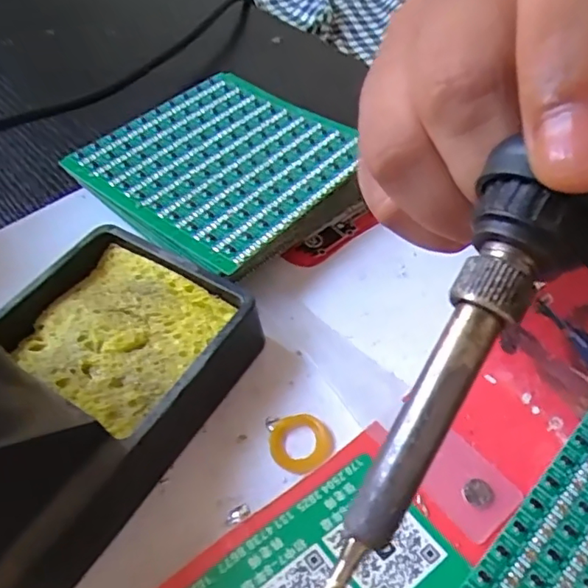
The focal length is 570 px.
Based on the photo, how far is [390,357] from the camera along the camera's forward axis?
0.634ft

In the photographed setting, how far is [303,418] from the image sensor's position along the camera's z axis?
7.08 inches

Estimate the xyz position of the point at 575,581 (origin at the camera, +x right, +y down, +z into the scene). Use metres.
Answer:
(0.071, 0.073, 0.144)

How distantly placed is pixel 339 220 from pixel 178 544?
0.138 metres

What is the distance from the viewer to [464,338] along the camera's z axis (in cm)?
9.6

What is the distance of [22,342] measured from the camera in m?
0.188

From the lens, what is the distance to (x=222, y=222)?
0.694 ft

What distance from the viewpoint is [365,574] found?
0.147m

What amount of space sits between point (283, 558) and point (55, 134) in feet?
0.768

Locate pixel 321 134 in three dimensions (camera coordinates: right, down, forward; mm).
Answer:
(12, -69, 245)

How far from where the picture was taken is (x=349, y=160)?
9.17 inches

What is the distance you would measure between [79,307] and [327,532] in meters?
0.107

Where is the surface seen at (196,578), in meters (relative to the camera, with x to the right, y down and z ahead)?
(-0.025, 0.072, 0.145)

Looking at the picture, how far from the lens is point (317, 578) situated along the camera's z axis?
14.5cm

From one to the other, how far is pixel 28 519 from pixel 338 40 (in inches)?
26.48

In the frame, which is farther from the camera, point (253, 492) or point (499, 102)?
point (253, 492)

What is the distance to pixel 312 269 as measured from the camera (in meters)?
0.223

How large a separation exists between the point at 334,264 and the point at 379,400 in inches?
2.50

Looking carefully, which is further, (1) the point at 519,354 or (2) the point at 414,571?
(1) the point at 519,354

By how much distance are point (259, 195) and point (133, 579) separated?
0.137 metres

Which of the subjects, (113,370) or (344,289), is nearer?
(113,370)

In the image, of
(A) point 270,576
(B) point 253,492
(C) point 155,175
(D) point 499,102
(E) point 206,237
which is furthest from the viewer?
(C) point 155,175

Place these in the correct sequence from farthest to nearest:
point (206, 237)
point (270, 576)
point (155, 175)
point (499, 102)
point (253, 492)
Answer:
point (155, 175) > point (206, 237) > point (253, 492) > point (270, 576) > point (499, 102)
